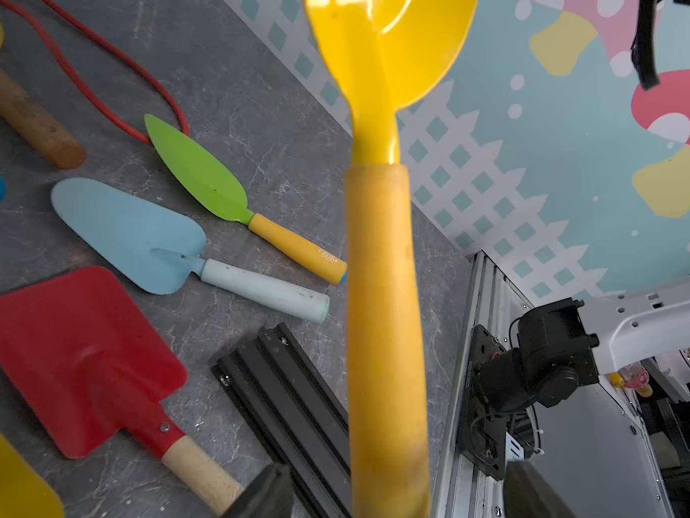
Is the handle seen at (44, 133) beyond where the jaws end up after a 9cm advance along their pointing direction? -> yes
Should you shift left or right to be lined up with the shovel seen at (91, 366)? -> That's left.
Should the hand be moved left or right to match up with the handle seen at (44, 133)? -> Left!
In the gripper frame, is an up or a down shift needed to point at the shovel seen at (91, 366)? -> It's down.
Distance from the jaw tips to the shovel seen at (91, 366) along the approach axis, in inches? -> I'd say 3.7in.
